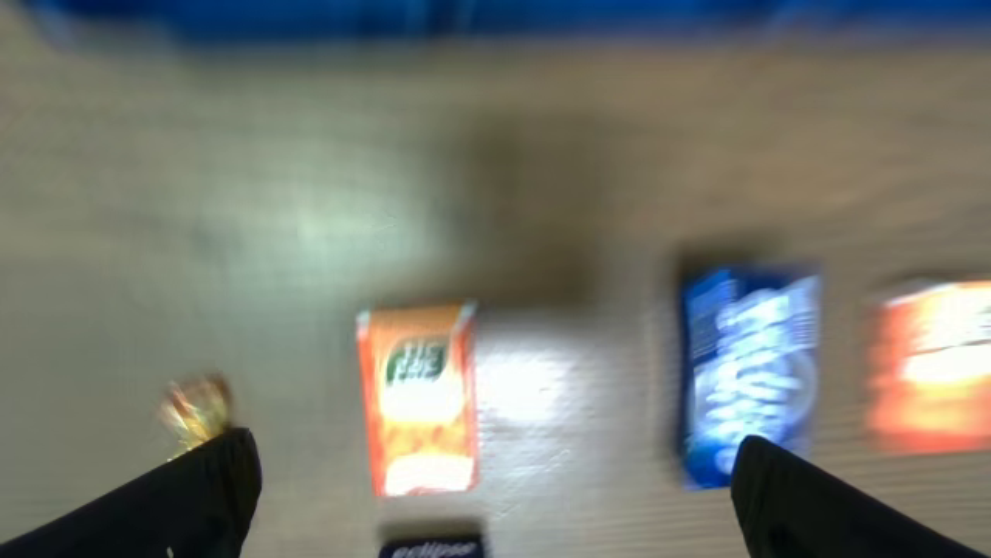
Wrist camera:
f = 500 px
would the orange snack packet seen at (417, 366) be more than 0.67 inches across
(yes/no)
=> Yes
